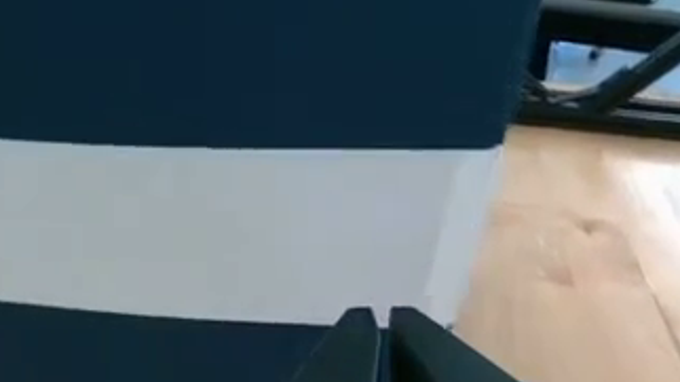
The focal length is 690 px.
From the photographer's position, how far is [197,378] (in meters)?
0.223

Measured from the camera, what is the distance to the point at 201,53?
0.156m

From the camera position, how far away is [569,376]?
341 mm

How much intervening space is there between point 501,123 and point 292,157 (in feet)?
0.167

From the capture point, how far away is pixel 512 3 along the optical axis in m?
0.147

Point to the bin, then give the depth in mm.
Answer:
[98, 224], 190 mm

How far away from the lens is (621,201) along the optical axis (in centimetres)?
53.3

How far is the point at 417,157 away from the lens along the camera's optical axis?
167 mm

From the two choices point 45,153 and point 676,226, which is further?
point 676,226

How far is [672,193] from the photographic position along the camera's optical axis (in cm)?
55.0

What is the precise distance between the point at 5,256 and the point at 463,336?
0.795 ft

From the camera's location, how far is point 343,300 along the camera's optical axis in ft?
0.630

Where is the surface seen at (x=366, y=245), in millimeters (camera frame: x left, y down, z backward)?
(-7, 15, -182)

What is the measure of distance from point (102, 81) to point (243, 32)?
38 mm

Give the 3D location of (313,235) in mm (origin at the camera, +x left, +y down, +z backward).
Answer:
(7, 12, -182)

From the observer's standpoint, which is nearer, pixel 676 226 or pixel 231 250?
pixel 231 250

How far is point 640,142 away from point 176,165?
58.1 centimetres

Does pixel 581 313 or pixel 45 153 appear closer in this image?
pixel 45 153
